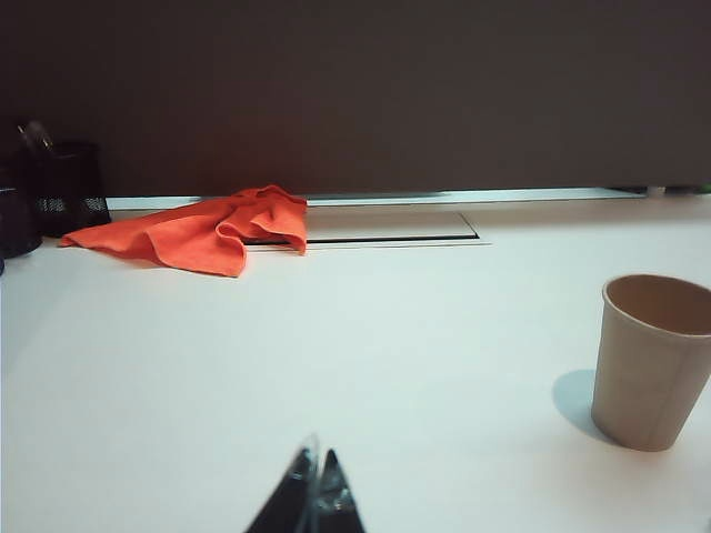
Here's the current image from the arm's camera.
Between the spot at pixel (239, 128) and the spot at pixel (656, 187), the one more in the foreground is the spot at pixel (239, 128).
From the viewpoint of this photo, the spot at pixel (524, 93) is 0.68 meters away.
The spot at pixel (33, 505) has a depth from the camera of 0.28 meters.
In the depth comparison of the spot at pixel (98, 214) and the spot at pixel (123, 378), the closer one is the spot at pixel (123, 378).
The Euclidean distance from the spot at pixel (98, 214) to the spot at pixel (239, 128) measures 0.22 meters.
Looking through the camera, the spot at pixel (582, 178) is about 0.75 meters away.
